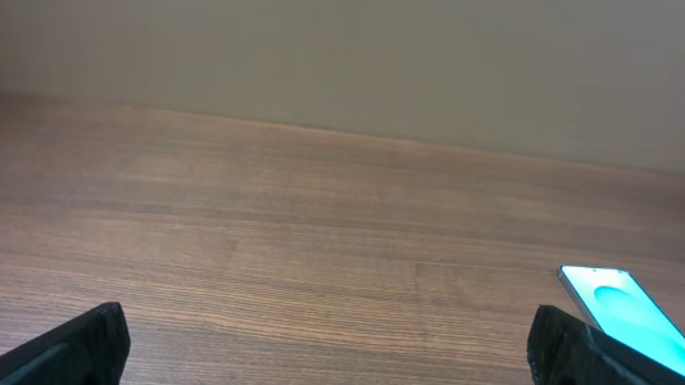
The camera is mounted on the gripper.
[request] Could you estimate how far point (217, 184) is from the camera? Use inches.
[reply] 17.8 in
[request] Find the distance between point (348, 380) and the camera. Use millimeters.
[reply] 274 mm
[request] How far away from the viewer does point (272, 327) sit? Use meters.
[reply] 0.301 m
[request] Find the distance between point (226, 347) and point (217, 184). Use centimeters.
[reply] 21.2 cm
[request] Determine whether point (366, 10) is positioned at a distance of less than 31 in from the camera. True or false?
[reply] true
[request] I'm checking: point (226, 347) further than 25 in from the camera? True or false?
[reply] false
